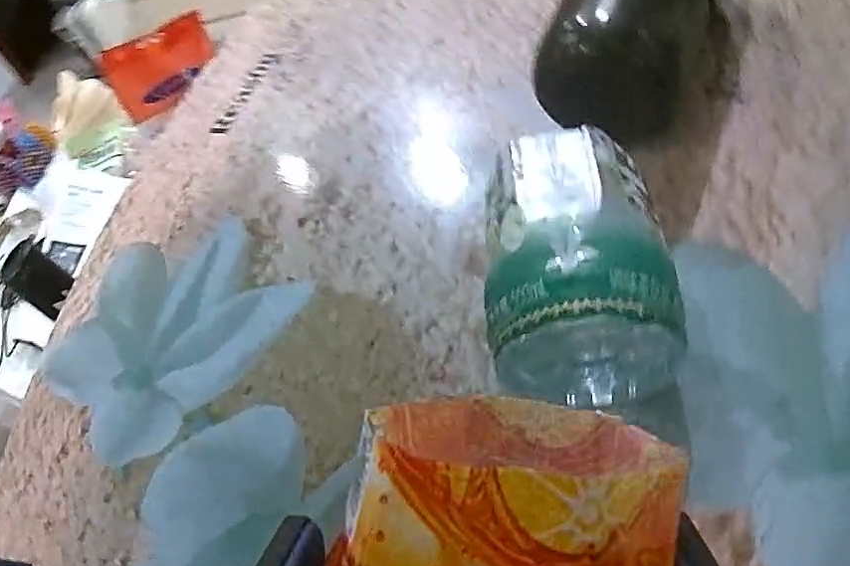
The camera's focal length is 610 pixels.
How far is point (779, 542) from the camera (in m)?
0.181
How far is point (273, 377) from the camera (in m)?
0.261
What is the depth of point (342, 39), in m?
0.381
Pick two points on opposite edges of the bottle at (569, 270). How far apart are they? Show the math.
True size ≈ 5.7 cm
Edges: (485, 280), (669, 260)
Size in pixels = √((669 − 485)² + (280 − 260)²) = 185 px
